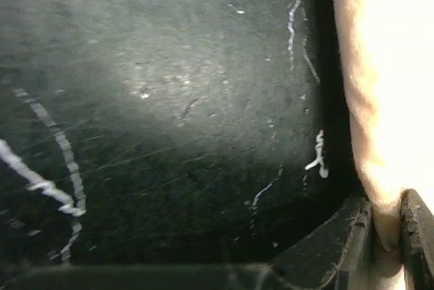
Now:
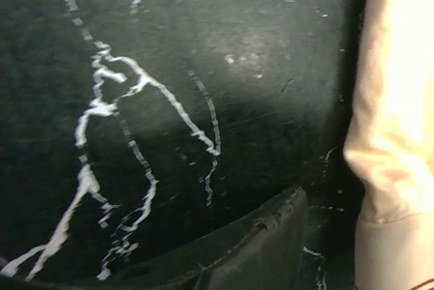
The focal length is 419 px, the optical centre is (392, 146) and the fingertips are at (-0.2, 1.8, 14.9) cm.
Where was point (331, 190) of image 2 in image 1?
[263, 245]
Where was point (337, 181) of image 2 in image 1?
[269, 232]
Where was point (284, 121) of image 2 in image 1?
[190, 158]
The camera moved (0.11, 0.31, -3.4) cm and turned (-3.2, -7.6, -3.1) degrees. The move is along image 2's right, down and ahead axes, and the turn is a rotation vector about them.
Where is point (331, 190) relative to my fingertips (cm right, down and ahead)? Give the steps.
In image 1: (263, 245)
Lens distortion: small
With the camera's turn undone = (263, 245) rotated by (3.2, 7.6, 3.1) degrees = (319, 213)
Parallax in y = 213 - 190 = 23 px
Pixels from centre = 213 - 146 = 67 px
Depth = (focal length * move down - pixels from centre * move ahead) / parallax = (419 * 0.31 - 67 * (-3.4)) / 23 = (129.89 - (-227.8)) / 23 = 357.69 / 23 = 15.6 cm
Right of the camera = (x - centre x) * depth / focal length = (331 - 392) * 15.6 / 419 = -2.3 cm
Down from the camera = (y - centre y) * depth / focal length = (190 - 146) * 15.6 / 419 = 1.6 cm
From the fingertips = (right, down, depth) - fingertips = (-2.3, 1.6, 15.6) - (-0.2, 1.8, 14.9) = (-2.1, -0.2, 0.7) cm
Between the fingers? maybe
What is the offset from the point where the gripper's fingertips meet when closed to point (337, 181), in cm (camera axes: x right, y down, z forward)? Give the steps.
In image 1: (269, 232)
Lens distortion: small
With the camera's turn undone = (269, 232) rotated by (3.2, 7.6, 3.1) degrees = (325, 201)
Parallax in y = 201 - 181 = 20 px
Pixels from centre = 201 - 146 = 55 px
Depth = (focal length * move down - pixels from centre * move ahead) / parallax = (419 * 0.31 - 55 * (-3.4)) / 20 = (129.89 - (-187)) / 20 = 316.89 / 20 = 15.8 cm
Right of the camera = (x - centre x) * depth / focal length = (337 - 392) * 15.8 / 419 = -2.1 cm
Down from the camera = (y - centre y) * depth / focal length = (181 - 146) * 15.8 / 419 = 1.3 cm
From the fingertips = (right, down, depth) - fingertips = (-2.1, 1.3, 15.8) - (-0.2, 1.8, 14.9) = (-1.9, -0.5, 0.9) cm
Between the fingers? maybe
